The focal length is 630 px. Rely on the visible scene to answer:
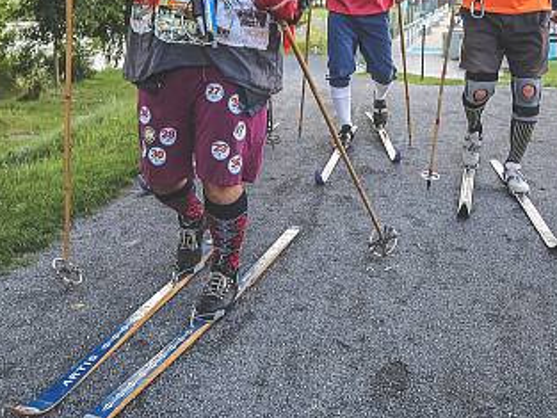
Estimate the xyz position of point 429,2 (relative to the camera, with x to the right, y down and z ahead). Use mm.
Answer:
(8352, -11604, 35069)

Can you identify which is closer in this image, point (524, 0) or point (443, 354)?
point (443, 354)

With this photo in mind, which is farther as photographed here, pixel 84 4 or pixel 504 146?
pixel 84 4

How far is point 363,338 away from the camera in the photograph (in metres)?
3.28

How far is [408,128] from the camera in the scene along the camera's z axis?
24.8 ft

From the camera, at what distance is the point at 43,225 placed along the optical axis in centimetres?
462

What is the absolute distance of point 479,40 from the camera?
5044 mm

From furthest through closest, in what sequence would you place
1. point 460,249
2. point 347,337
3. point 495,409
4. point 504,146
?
point 504,146 → point 460,249 → point 347,337 → point 495,409

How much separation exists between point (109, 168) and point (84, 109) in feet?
53.2

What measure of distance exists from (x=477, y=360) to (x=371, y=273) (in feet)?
3.33

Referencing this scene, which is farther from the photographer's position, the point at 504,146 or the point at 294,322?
the point at 504,146

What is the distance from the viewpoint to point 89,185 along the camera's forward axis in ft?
18.2

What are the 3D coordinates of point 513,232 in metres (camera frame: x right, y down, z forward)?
(1.61, 0.12, 4.70)

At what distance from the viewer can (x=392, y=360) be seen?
122 inches

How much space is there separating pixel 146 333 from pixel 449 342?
146cm

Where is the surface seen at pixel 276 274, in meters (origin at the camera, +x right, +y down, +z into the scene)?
(-0.03, 0.37, 3.96)

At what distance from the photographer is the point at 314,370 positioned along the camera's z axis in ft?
9.83

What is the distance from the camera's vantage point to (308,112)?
364 inches

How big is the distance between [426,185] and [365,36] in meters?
1.87

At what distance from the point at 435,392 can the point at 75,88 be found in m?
24.7

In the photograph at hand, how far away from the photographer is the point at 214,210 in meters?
3.45

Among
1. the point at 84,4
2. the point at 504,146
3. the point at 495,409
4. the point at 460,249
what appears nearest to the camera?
the point at 495,409

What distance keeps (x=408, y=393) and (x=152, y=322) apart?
129 cm
